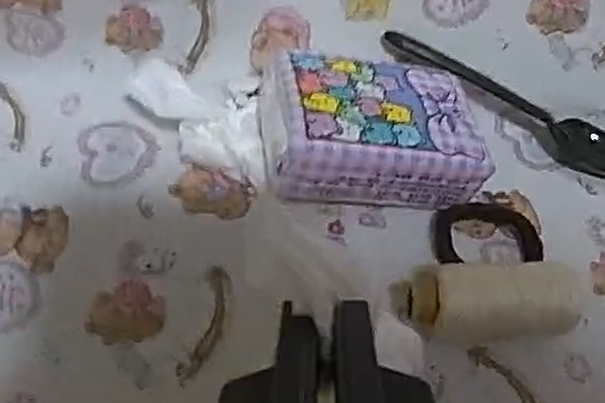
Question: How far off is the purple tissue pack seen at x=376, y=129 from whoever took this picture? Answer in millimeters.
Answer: about 212 mm

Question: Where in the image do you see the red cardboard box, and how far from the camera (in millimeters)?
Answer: can't see any red cardboard box

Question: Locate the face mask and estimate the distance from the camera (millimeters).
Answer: no face mask in this image

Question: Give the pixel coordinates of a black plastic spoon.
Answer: x=590, y=149

